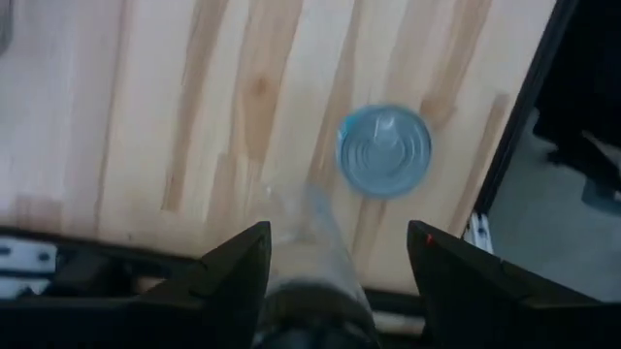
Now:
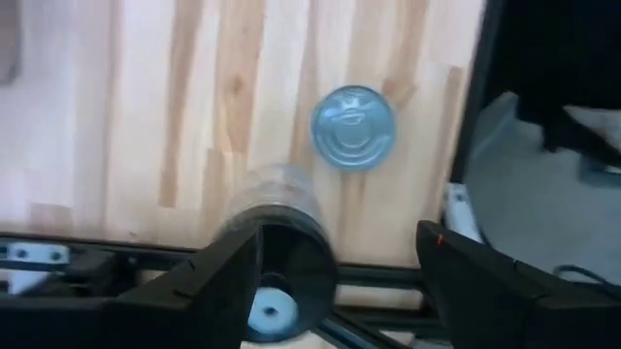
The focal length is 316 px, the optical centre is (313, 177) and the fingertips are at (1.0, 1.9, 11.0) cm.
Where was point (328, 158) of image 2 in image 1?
[352, 179]
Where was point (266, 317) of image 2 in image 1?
out of view
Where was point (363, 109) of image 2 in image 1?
[399, 132]
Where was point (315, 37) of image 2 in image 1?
[354, 44]
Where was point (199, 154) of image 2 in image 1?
[210, 159]
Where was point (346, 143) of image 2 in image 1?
[374, 167]
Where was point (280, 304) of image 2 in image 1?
out of view
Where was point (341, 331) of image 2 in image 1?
out of view
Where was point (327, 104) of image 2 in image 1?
[360, 122]
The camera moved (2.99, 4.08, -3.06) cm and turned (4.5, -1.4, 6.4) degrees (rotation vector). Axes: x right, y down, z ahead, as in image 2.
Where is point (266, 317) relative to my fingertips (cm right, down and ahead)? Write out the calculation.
Match in image 1: out of view, so can't triangulate
Estimated depth ≈ 13.6 cm
Right of the camera = (x − centre x) × depth / focal length = (266 − 313) × 13.6 / 316 = -2.0 cm
Down from the camera = (y − centre y) × depth / focal length = (317 − 177) × 13.6 / 316 = 6.0 cm
From the fingertips = (right, down, depth) − fingertips = (-2.0, 6.0, 13.6) − (1.0, 1.9, 11.0) = (-3.0, 4.1, 2.6) cm
Would the fingertips close on that exact spot? no
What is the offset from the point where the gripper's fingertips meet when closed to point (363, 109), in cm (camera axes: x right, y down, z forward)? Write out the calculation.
Match in image 1: (399, 132)
Lens distortion: small
Corrected for the turn = (399, 132) rotated by (-4.5, 1.4, -6.4) degrees = (402, 147)
Parallax in x = 402 − 363 = 39 px
Pixels from centre = 402 − 313 = 89 px
Depth = (focal length × move right − pixels from centre × move ahead) / parallax = (316 × 2.99 − 89 × (-3.06)) / 39 = (944.84 − (-272.34)) / 39 = 1217.18 / 39 = 31.2 cm
Right of the camera = (x − centre x) × depth / focal length = (363 − 313) × 31.2 / 316 = 4.9 cm
Down from the camera = (y − centre y) × depth / focal length = (109 − 177) × 31.2 / 316 = -6.7 cm
From the fingertips = (right, down, depth) − fingertips = (4.9, -6.7, 31.2) − (1.0, 1.9, 11.0) = (3.9, -8.6, 20.2) cm
Would the fingertips close on that exact spot? no
